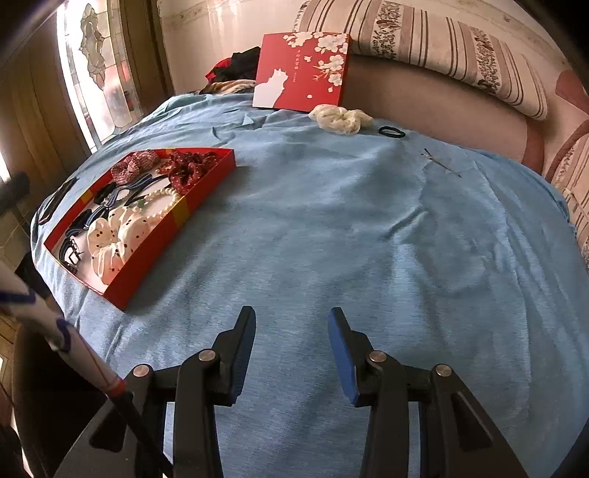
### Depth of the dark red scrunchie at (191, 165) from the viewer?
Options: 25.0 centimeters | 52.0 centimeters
25.0 centimeters

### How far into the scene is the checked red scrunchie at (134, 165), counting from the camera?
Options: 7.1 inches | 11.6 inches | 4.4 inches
11.6 inches

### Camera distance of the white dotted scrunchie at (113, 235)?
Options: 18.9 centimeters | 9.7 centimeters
18.9 centimeters

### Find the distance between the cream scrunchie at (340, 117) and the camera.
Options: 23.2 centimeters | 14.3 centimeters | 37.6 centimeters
37.6 centimeters

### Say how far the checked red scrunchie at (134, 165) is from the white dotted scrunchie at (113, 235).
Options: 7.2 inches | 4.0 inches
7.2 inches

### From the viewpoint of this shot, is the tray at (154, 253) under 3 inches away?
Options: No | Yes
No

